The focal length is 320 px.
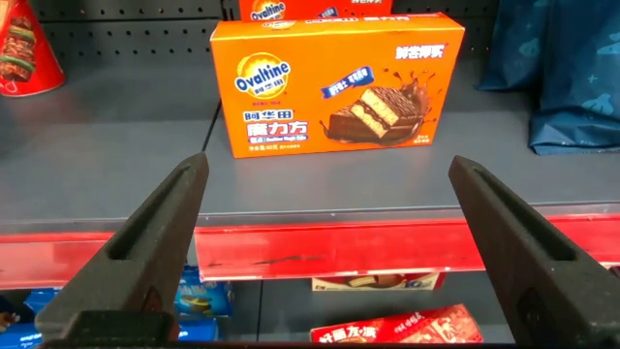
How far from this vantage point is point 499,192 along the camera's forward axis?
0.330 feet

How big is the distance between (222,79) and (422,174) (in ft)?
0.560

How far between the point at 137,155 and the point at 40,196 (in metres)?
0.074

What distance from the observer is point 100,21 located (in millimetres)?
416

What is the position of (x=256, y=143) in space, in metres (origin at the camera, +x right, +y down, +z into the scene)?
(-0.044, -0.025, 0.267)

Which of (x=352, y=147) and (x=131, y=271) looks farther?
(x=352, y=147)

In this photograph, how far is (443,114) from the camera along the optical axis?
1.075 ft

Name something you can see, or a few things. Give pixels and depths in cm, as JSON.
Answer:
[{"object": "orange box", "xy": [329, 82], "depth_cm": 23.8}]

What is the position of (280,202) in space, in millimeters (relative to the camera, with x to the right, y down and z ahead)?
(-21, 21, 234)

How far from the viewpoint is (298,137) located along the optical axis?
0.874 feet

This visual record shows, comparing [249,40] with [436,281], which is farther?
[436,281]

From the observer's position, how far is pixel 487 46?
46.1cm

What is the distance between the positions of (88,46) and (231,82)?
335 millimetres

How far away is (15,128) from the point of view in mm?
319

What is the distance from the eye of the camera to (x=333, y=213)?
0.225 metres

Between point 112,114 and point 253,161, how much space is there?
0.597 ft

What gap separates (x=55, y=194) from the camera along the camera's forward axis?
0.245 m

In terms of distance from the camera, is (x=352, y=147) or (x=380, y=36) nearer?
(x=380, y=36)
